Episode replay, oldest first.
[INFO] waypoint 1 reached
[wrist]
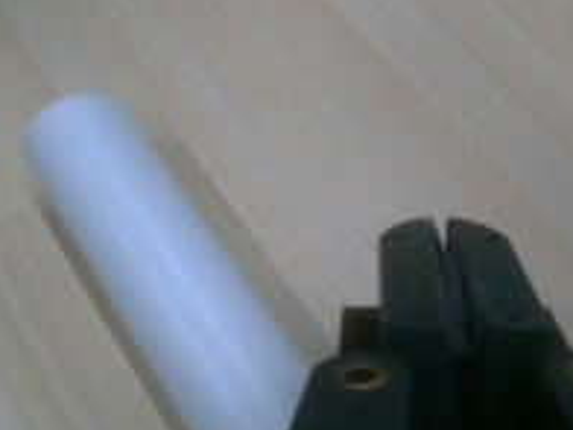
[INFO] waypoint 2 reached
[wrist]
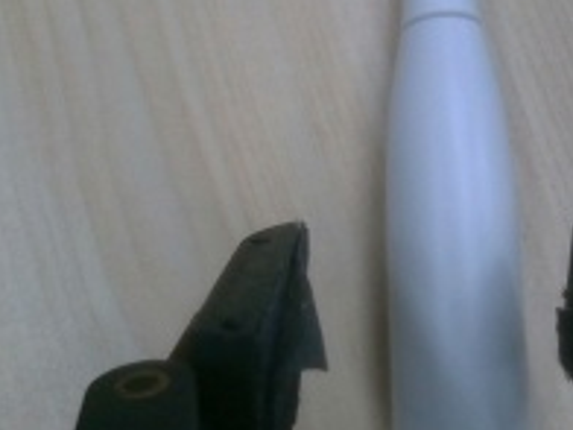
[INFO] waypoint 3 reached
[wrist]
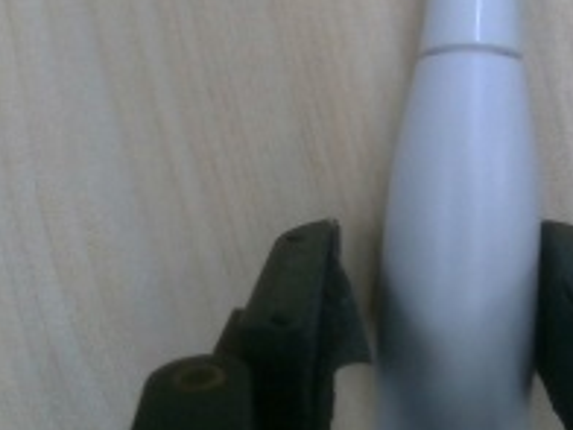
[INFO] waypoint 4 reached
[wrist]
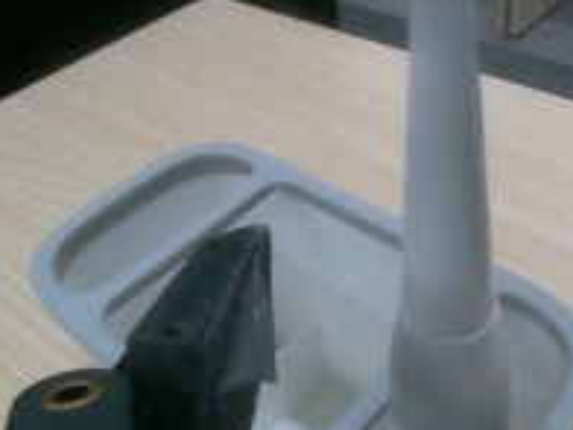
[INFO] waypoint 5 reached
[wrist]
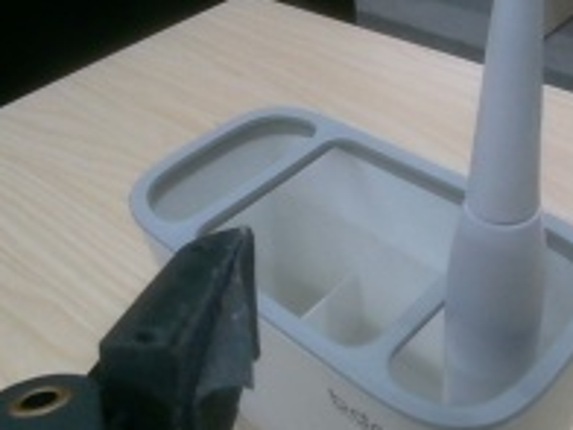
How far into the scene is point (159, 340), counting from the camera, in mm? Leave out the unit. 70
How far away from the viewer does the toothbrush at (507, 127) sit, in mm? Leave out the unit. 114
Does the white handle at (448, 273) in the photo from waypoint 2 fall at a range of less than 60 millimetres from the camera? no
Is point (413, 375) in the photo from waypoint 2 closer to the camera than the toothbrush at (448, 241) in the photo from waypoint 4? no
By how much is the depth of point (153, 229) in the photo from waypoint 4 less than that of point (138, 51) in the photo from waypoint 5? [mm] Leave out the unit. 352
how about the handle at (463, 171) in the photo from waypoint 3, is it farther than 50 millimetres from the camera yes
